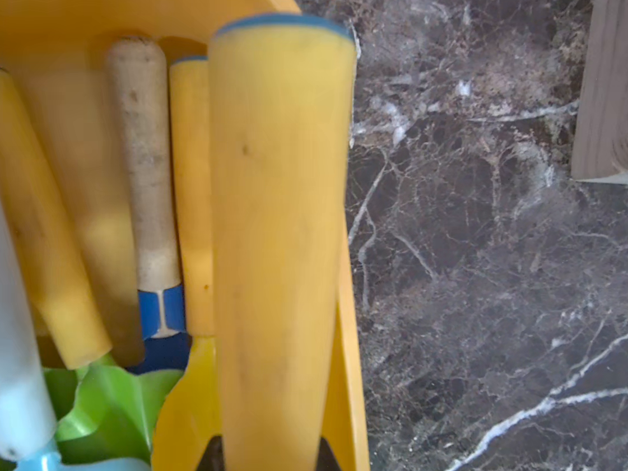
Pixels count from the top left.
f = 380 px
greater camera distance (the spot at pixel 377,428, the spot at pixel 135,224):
the spot at pixel 377,428
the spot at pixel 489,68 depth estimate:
21.6 cm
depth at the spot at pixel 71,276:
12.6 cm
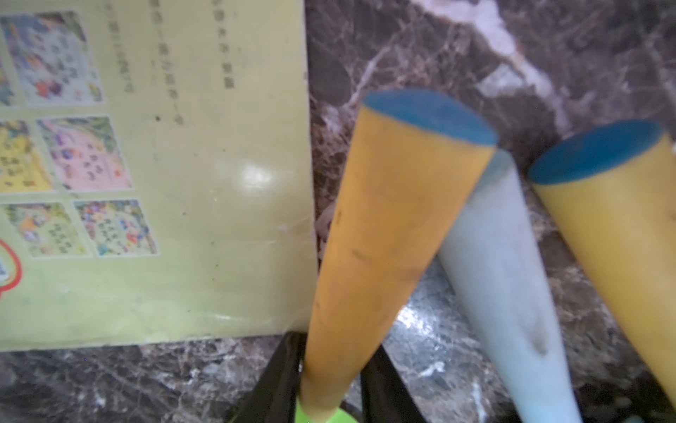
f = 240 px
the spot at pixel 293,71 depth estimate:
6.7 cm
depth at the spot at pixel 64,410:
10.8 cm
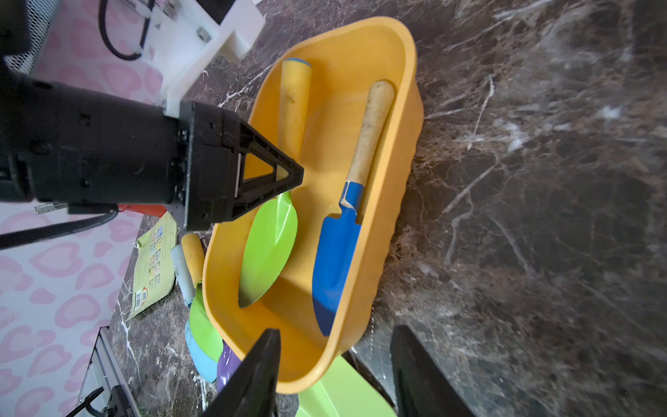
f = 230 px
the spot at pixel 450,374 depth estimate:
14.9 cm
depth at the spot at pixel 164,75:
13.6 cm
